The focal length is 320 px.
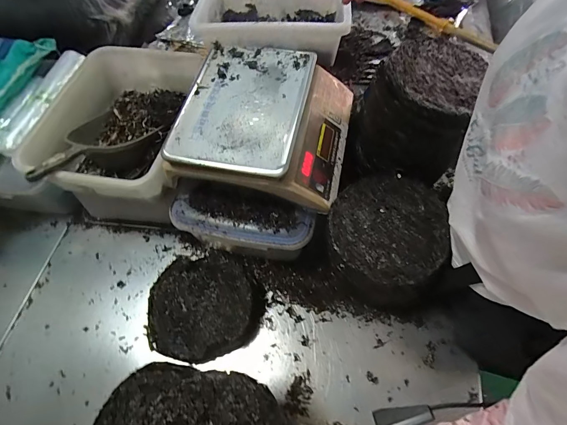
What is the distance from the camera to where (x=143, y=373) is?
611 mm

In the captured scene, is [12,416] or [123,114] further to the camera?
[123,114]

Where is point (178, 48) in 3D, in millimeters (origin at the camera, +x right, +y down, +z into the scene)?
(-304, -472, 913)

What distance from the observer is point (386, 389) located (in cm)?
62.6

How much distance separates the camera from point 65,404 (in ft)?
2.116

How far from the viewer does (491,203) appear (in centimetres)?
29.4

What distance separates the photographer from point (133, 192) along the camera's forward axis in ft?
2.134

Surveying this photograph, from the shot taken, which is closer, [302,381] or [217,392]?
[217,392]

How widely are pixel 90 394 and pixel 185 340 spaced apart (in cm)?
24.2

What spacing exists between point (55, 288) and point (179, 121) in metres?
0.526

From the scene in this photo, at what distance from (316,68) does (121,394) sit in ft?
2.470

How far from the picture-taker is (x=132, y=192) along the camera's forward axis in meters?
0.651

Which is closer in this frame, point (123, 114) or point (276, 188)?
point (276, 188)

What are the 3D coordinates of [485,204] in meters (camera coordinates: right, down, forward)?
(0.198, -0.008, 0.312)

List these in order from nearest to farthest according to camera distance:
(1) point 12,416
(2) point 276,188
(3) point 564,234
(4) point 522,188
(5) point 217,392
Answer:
1. (3) point 564,234
2. (4) point 522,188
3. (5) point 217,392
4. (2) point 276,188
5. (1) point 12,416

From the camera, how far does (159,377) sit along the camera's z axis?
0.609 meters

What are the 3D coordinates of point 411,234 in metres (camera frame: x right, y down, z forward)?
(0.224, 0.038, 0.554)

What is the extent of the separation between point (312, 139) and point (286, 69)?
6.46 inches

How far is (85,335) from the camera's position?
27.81 inches

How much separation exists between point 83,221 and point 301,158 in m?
0.630

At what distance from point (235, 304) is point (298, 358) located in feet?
0.574

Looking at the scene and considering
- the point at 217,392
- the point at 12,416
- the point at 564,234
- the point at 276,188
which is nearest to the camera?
the point at 564,234

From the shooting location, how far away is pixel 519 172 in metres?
0.256
